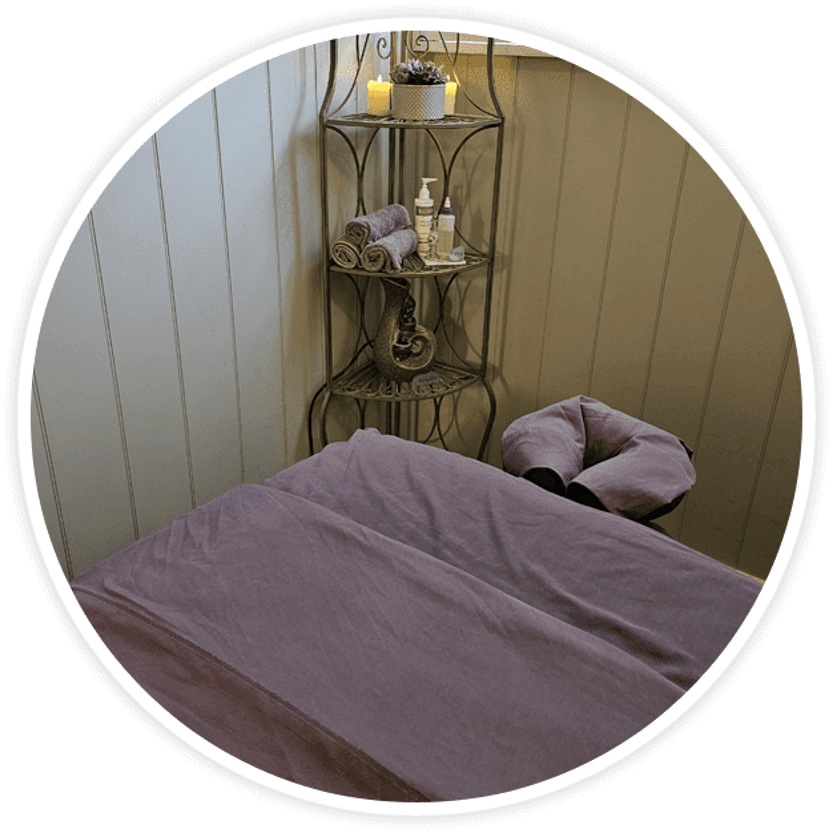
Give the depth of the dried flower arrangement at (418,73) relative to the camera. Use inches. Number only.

98.1

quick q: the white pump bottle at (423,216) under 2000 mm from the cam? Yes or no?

No.

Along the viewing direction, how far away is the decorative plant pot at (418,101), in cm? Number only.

249.6

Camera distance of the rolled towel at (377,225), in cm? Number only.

259.6

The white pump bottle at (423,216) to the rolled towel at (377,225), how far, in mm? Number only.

141

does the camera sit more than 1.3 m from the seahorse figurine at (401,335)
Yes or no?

Yes.

